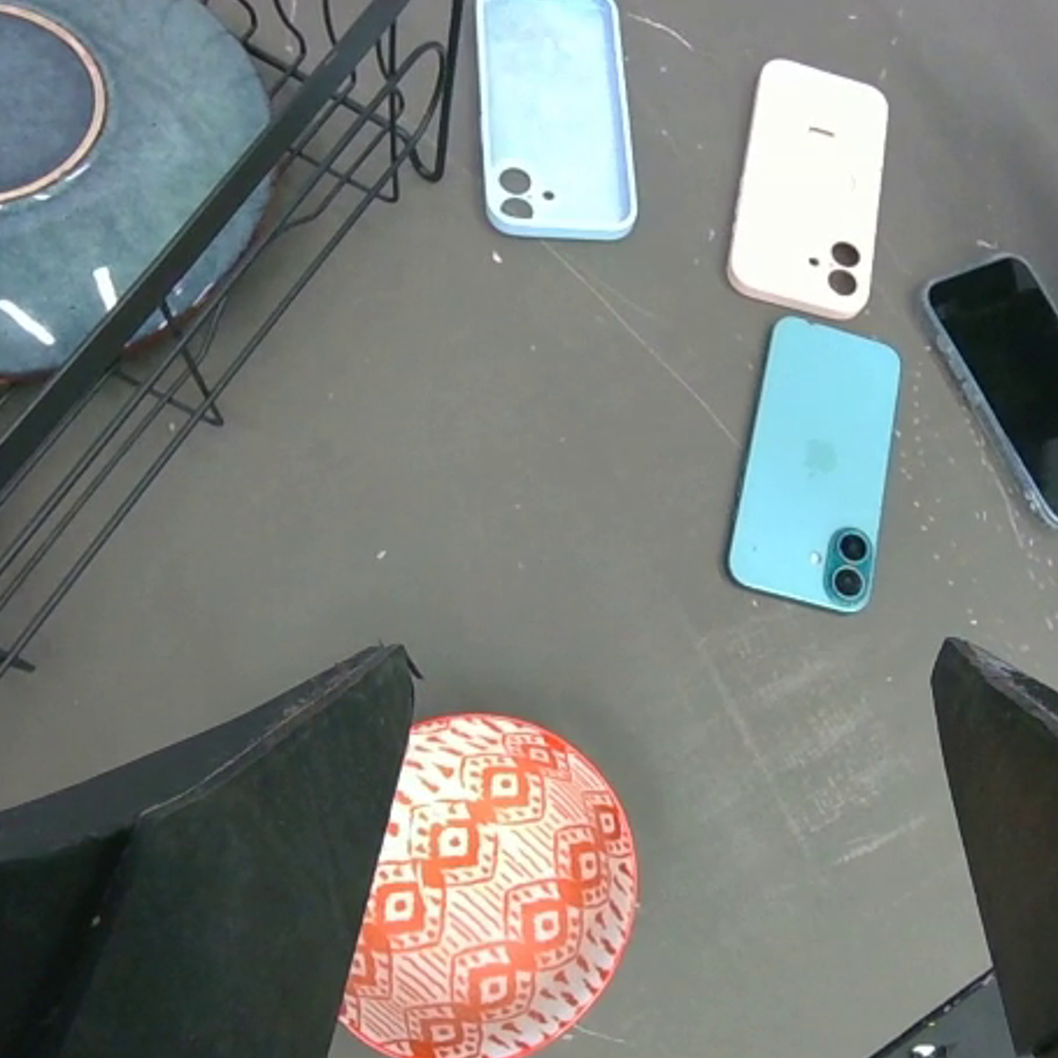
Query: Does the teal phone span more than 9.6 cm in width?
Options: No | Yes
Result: No
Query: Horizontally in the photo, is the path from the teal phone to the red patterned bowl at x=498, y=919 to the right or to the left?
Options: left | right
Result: left
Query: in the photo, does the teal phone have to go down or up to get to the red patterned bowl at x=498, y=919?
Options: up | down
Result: down
